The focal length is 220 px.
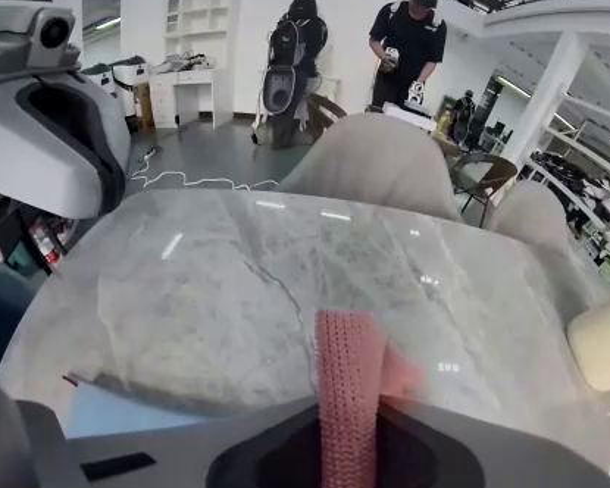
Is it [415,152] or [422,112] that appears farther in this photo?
[422,112]

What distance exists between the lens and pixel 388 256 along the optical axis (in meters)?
0.208

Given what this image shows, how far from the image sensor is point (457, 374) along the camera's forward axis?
0.389 ft

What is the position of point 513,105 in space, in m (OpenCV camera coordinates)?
(3.861, -3.038, 2.940)

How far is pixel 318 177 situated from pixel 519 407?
1.652 feet

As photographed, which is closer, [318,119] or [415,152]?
[415,152]

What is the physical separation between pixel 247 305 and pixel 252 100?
364.0 cm

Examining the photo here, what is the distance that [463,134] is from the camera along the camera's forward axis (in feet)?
12.254

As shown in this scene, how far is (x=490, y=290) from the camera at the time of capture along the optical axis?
18.3 centimetres

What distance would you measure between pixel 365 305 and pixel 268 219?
5.24 inches

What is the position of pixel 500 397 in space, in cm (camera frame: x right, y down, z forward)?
(14.5, 11.4, 10.0)

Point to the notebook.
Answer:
(121, 407)

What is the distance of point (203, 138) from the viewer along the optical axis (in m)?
2.648

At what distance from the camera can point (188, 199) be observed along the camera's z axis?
0.258 m

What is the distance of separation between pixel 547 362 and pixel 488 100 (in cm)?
545.7

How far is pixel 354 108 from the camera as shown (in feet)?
9.276

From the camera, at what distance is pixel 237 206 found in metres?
0.250

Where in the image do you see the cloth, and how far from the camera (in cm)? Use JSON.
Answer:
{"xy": [346, 352], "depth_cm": 7.6}

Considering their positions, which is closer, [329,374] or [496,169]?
[329,374]
